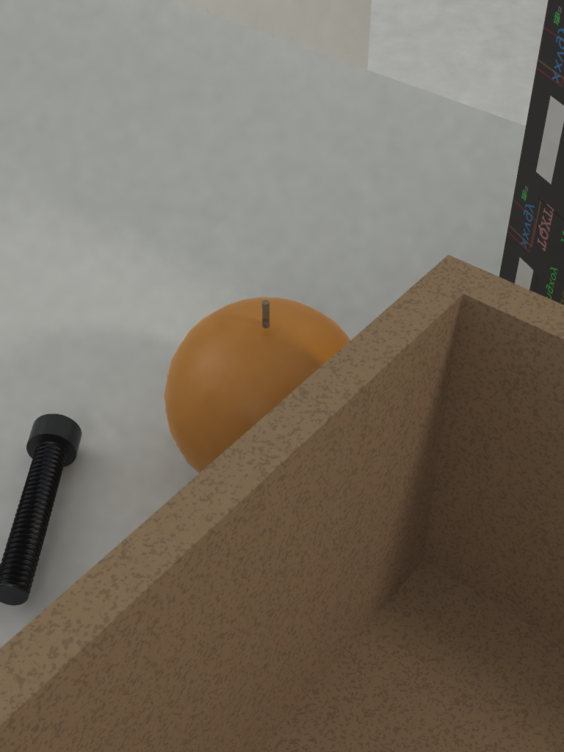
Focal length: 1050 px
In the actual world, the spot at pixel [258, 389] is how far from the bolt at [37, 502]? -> Roughly 91 millimeters.
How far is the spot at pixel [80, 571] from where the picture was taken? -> About 361 millimeters.
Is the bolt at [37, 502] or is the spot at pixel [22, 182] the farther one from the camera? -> The spot at pixel [22, 182] is farther.
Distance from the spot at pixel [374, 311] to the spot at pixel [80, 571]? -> My estimate is 178 millimeters.
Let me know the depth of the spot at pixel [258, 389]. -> It's 340 millimeters away.
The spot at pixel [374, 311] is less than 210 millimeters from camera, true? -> no
